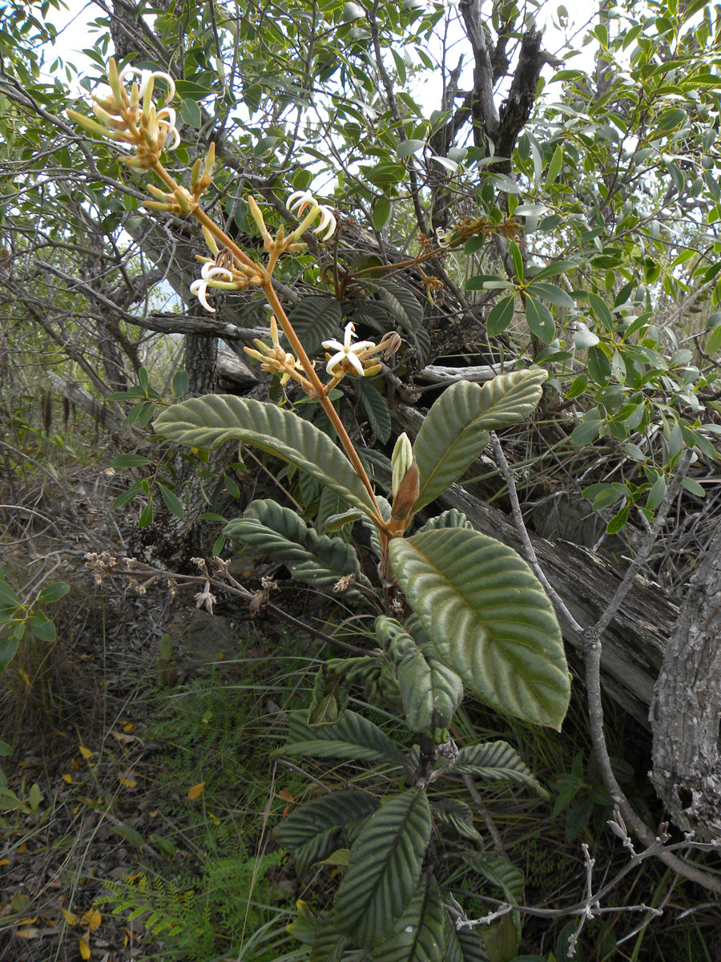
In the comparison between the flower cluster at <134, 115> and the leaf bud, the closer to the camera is the flower cluster.
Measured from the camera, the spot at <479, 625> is 0.447m away.
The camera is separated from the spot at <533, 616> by 0.428m.
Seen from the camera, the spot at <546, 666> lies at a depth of 0.412m.
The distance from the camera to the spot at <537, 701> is 0.407m.
